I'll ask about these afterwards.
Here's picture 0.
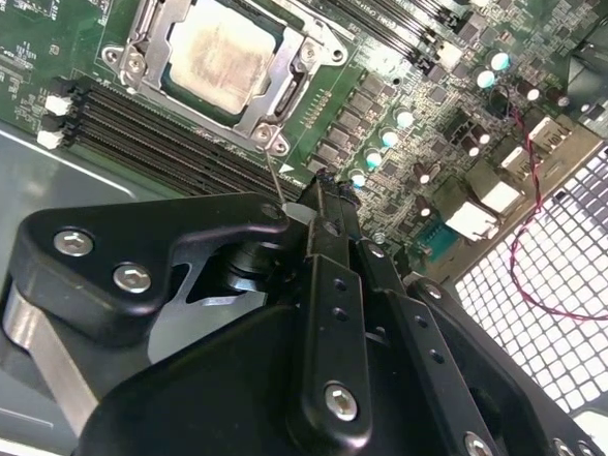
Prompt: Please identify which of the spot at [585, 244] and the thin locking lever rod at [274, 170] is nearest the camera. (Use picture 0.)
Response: The spot at [585, 244].

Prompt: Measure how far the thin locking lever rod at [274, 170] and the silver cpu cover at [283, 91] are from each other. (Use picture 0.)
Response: 1.8 inches.

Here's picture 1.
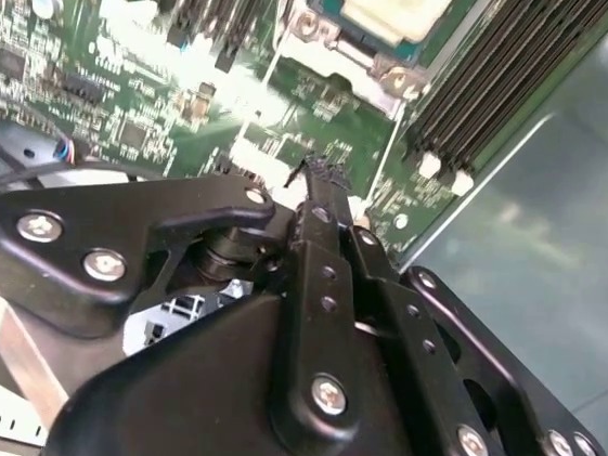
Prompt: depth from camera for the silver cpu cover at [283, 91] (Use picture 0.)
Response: 7.8 inches.

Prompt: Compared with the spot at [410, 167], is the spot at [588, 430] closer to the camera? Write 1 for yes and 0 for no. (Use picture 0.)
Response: 1

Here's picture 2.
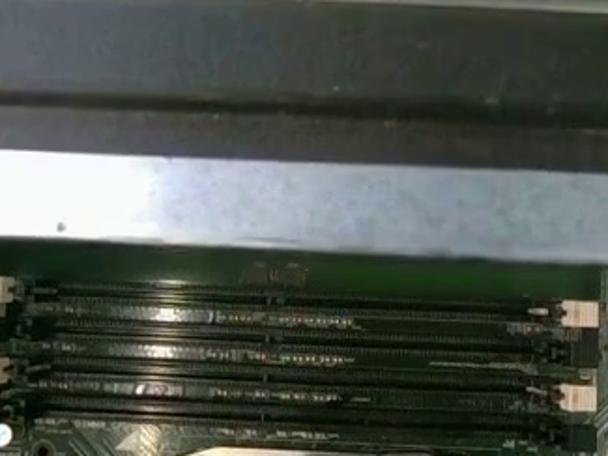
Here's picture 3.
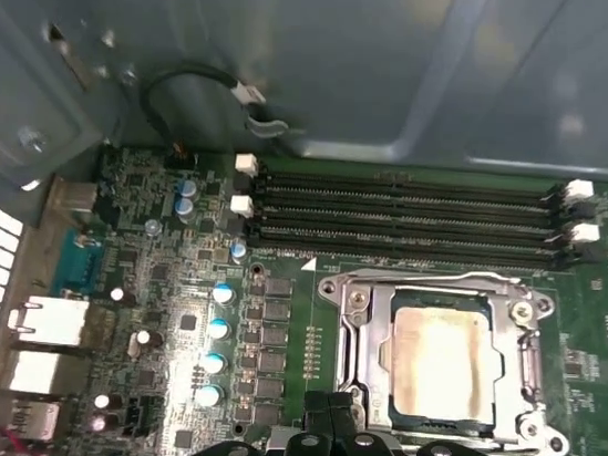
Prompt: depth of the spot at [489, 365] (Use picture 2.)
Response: 7.7 inches.

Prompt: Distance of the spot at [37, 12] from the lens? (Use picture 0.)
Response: 7.3 inches.

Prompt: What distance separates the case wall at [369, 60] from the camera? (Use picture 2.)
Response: 2.1 inches.

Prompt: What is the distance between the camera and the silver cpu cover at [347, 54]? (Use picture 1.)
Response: 7.1 inches.

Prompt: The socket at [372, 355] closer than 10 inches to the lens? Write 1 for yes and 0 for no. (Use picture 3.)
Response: 1

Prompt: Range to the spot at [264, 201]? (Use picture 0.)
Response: 4.4 inches.

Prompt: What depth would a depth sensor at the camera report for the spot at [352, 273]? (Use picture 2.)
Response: 7.9 inches.

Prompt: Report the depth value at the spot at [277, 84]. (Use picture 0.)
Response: 7.7 inches.

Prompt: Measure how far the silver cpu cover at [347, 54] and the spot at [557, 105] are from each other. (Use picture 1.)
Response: 3.9 inches.

